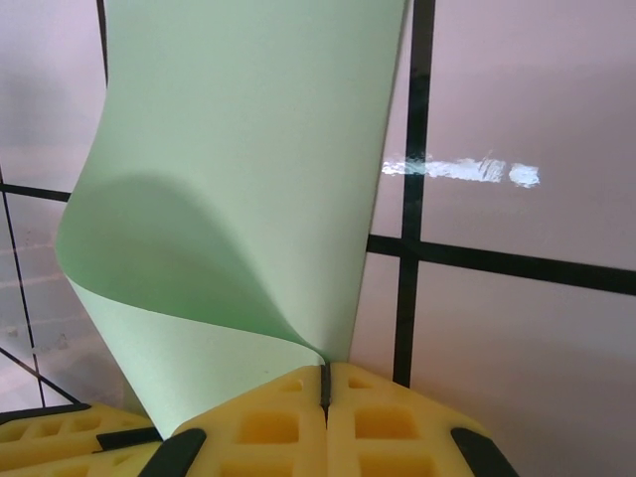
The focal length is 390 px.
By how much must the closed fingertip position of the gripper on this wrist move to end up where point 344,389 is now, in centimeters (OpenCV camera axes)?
(0.3, -0.6, -1.6)

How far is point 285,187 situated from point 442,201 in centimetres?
3.6

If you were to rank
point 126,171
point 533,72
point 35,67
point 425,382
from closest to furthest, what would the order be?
point 533,72, point 425,382, point 126,171, point 35,67

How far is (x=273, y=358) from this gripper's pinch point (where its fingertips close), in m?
0.017

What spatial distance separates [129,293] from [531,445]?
11.5 centimetres

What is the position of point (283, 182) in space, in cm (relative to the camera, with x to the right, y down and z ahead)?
(-0.8, -1.4, 9.1)

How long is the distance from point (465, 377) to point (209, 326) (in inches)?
2.71

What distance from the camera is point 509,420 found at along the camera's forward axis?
0.245 feet

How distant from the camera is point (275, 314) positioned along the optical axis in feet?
0.327

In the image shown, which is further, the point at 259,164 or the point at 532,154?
the point at 259,164

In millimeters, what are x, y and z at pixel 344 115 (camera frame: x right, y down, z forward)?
(5, -26, 80)

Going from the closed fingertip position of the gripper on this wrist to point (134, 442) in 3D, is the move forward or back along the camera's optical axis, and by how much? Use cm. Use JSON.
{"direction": "forward", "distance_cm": 4.6}

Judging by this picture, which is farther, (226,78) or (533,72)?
(226,78)

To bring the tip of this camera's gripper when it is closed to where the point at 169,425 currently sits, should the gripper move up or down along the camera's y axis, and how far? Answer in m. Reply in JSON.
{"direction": "down", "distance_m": 0.024}

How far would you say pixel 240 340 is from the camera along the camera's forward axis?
106 millimetres

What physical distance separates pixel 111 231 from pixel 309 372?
0.276 ft

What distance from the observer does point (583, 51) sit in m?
0.057

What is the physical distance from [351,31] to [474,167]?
0.036 metres

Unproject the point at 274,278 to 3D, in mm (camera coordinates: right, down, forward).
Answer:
(-11, 9, 97)

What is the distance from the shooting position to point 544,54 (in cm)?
6.0

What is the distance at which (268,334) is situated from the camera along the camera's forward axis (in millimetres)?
102

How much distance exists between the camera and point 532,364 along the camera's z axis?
70mm

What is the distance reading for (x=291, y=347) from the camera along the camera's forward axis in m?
0.099

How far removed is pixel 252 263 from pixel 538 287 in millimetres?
64

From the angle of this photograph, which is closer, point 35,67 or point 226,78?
point 226,78

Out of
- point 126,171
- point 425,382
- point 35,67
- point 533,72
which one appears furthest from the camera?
point 35,67

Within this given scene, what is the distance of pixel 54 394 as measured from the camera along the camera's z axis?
20.1 cm
